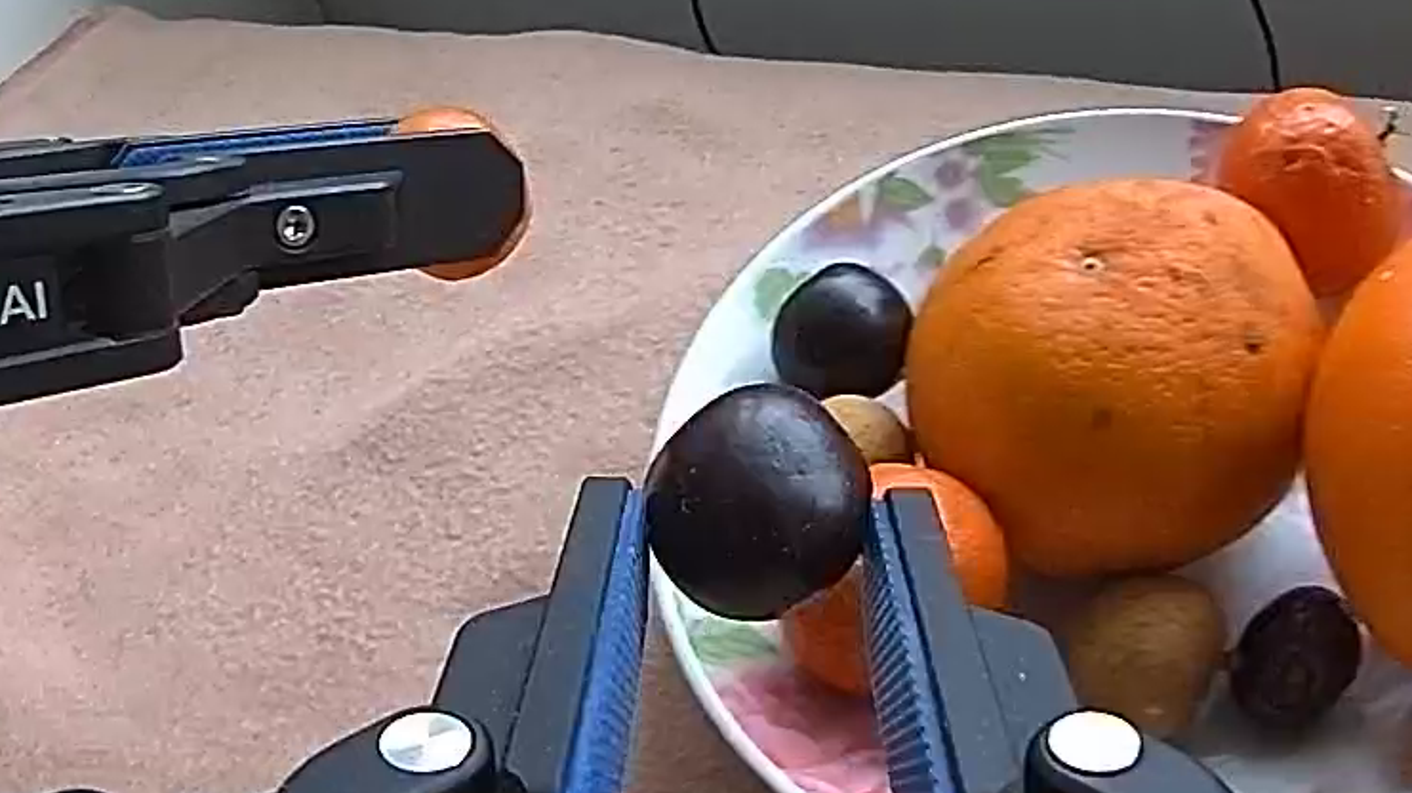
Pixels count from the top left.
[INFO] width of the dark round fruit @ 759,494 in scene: 2.3 cm
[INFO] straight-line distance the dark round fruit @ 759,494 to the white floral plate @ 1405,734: 12.1 cm
